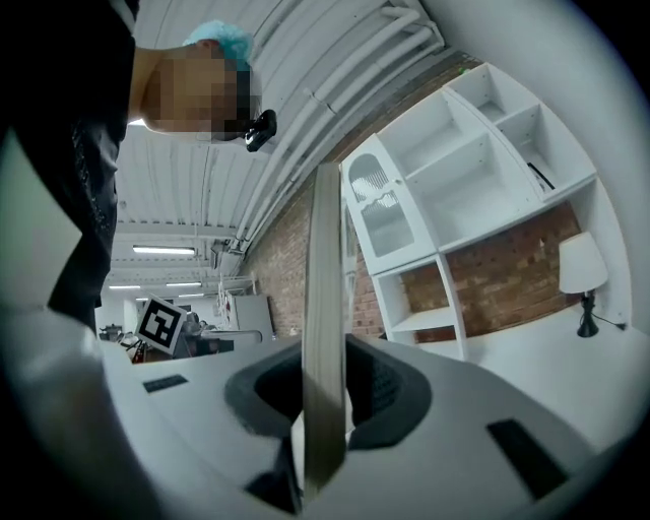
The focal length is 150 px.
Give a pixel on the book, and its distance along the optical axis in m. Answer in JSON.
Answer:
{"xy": [325, 336], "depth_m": 0.067}

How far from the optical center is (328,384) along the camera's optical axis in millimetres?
60

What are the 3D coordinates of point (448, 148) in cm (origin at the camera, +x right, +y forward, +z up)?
(62.2, 57.8, 57.0)

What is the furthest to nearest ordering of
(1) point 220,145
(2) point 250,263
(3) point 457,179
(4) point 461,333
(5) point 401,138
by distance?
(2) point 250,263
(1) point 220,145
(5) point 401,138
(3) point 457,179
(4) point 461,333

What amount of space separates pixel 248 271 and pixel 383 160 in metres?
3.418

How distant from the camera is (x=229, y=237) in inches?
103.51

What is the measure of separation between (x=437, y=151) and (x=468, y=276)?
0.670 m

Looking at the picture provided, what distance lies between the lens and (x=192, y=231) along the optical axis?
7.260ft

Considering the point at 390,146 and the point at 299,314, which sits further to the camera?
the point at 299,314

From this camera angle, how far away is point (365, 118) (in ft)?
3.413

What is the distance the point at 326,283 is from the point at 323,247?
21 millimetres

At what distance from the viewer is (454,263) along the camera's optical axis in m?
0.653

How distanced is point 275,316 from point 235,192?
6.353 feet

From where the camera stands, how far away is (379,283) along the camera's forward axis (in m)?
0.647

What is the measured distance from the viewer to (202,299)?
413.3 centimetres

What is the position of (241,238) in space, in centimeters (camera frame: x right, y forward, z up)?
(-153.0, 245.1, 34.4)

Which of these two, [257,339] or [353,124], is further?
[353,124]

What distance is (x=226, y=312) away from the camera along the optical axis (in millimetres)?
2085
